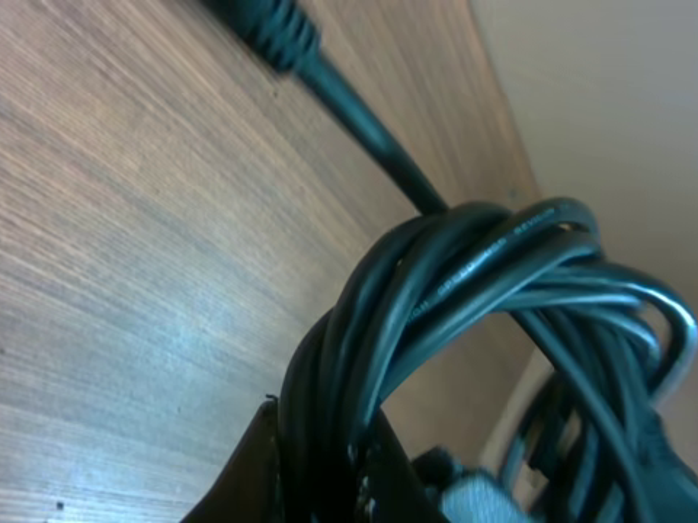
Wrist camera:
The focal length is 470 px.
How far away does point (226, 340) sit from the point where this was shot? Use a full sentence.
From the look of it, point (226, 340) is 0.352 metres from the camera.

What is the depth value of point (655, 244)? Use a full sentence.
Looking through the camera, point (655, 244) is about 0.661 metres away.

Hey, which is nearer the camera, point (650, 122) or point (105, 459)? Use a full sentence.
Of point (650, 122) and point (105, 459), the one in front from the camera's view is point (105, 459).

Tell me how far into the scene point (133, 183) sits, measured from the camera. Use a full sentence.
The depth at point (133, 183) is 0.270 metres.

